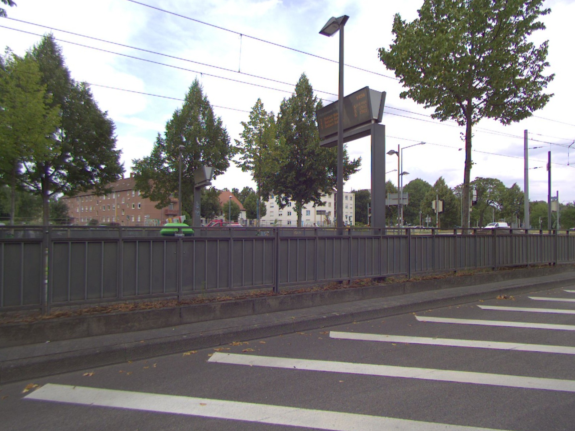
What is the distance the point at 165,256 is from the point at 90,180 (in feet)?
80.7

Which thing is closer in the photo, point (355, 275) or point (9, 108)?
point (355, 275)

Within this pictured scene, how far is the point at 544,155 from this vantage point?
377 inches

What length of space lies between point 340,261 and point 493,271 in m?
4.26

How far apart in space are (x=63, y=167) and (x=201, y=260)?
24627mm

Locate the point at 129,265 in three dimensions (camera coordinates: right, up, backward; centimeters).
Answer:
(-193, -59, -439)

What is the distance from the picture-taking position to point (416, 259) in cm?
686

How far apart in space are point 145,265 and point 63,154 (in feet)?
81.5

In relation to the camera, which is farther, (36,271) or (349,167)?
(349,167)

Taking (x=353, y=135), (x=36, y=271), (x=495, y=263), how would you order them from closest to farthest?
(x=36, y=271) < (x=353, y=135) < (x=495, y=263)

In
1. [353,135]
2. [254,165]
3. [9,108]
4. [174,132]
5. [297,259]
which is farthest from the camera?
[174,132]

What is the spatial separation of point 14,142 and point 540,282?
17.5m

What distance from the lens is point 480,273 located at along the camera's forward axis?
7.67m

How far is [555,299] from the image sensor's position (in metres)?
6.66

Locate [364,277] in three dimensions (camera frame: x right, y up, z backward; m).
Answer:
(1.41, -1.09, -6.51)

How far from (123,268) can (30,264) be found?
35.6 inches

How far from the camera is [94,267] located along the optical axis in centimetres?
417

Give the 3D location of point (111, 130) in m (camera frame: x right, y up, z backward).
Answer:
(-11.83, 5.52, -24.36)

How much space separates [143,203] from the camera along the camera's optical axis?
259ft

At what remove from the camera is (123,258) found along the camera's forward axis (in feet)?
14.3

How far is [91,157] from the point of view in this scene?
75.4ft

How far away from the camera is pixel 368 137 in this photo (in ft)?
21.6

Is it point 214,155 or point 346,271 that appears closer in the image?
point 346,271
